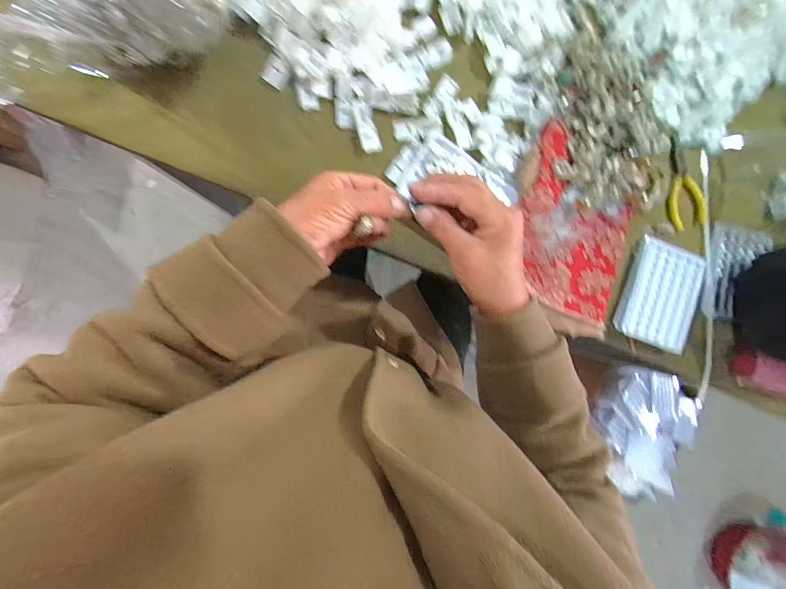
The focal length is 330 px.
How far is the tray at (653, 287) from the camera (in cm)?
44.3
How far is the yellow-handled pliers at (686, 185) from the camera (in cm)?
45.6
